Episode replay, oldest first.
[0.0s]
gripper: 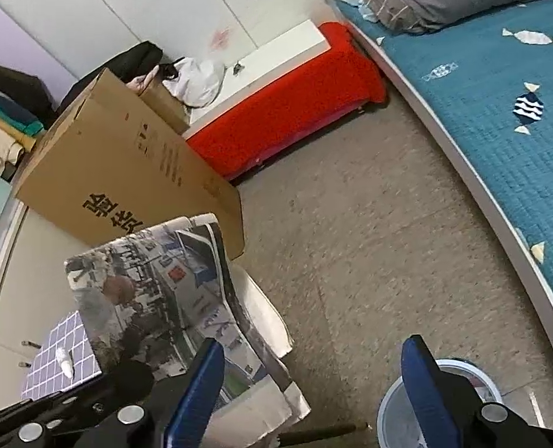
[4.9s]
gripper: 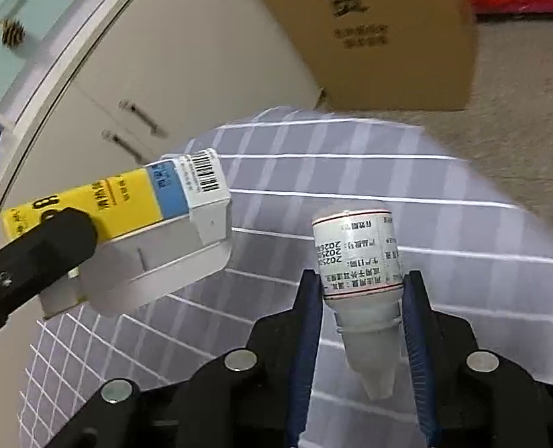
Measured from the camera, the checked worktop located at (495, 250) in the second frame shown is 0.21 m away.
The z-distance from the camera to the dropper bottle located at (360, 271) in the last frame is 0.11 m.
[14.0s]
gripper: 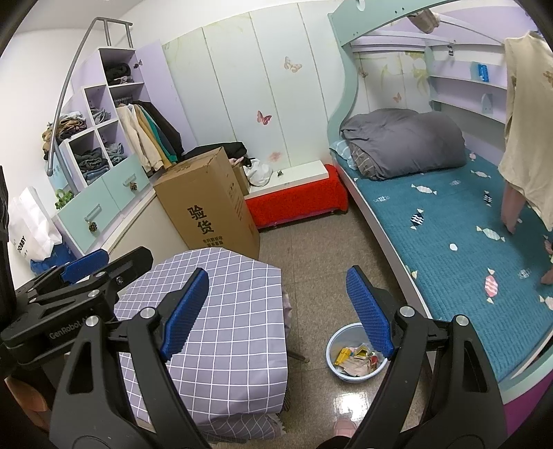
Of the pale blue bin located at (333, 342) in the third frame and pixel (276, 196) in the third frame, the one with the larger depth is pixel (276, 196) in the third frame.
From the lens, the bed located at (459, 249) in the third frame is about 0.63 m away.
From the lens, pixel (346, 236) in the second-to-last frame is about 0.11 m away.
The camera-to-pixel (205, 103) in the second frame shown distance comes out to 0.92 m.
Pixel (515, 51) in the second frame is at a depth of 1.04 m.
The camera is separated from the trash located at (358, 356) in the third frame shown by 0.73 m.
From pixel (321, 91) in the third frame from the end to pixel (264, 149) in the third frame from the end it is 0.34 m.
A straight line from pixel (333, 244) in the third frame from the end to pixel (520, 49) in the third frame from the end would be 0.85 m long.
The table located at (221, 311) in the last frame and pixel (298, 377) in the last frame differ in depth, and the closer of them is the table located at (221, 311) in the last frame.
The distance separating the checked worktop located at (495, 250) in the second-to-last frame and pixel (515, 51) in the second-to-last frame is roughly 1.16 m.
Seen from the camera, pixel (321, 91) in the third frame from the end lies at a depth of 1.34 m.
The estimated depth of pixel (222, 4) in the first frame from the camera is 1.34 m.
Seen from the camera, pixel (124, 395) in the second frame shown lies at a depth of 0.07 m.
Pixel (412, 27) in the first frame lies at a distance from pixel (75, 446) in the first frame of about 1.09 m.
